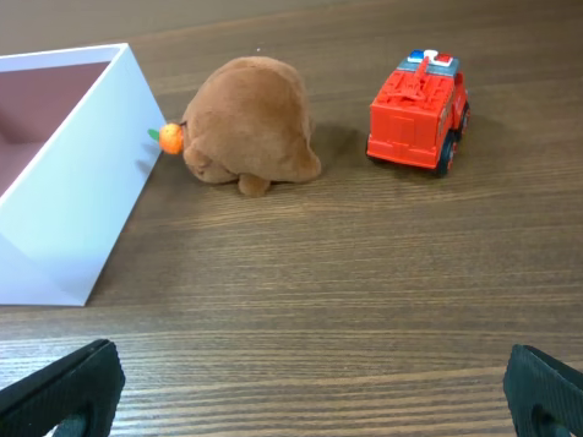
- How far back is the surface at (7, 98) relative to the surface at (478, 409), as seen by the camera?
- 19.2 cm
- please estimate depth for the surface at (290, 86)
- 28.1 cm
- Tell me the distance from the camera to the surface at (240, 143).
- 28.0 cm
